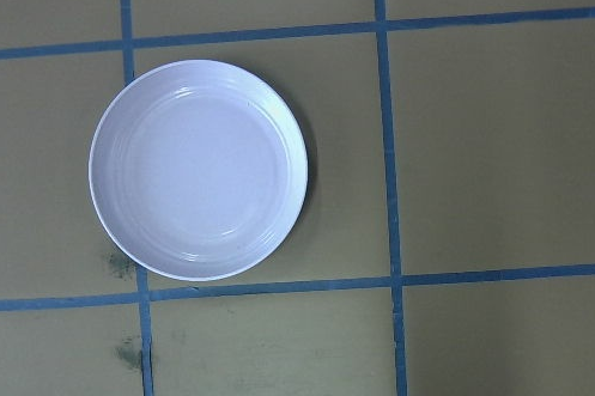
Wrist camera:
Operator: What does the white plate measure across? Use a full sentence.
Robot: The white plate is roughly 197 millimeters across.
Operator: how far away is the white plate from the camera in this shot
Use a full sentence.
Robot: The white plate sits 521 millimeters from the camera.
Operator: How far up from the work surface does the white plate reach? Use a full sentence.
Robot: As it sits, the white plate is 20 millimeters tall.
